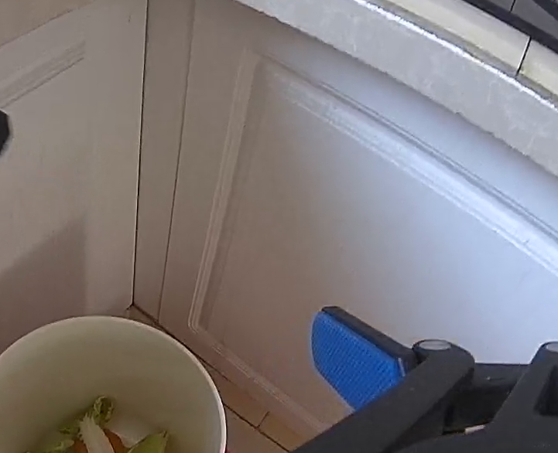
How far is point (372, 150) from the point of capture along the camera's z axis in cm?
50.1

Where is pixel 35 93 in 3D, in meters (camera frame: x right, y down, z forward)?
(-0.214, -0.118, 0.470)

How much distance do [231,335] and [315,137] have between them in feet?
1.369

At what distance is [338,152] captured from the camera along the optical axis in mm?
527

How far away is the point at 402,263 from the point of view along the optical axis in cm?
55.9

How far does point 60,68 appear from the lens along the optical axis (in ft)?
1.583

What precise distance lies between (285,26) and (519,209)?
249mm

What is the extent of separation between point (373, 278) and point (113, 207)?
13.64 inches

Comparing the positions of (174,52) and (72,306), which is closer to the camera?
(174,52)

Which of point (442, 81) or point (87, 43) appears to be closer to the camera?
point (442, 81)

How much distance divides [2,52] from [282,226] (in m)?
0.348

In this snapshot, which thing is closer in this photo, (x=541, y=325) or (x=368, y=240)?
(x=541, y=325)

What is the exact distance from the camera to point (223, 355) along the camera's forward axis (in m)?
0.910

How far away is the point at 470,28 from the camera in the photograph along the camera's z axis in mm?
360

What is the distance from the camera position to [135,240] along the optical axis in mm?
852

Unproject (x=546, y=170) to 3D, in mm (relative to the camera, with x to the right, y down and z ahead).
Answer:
(208, -37, 407)

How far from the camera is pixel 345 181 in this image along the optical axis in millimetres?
544
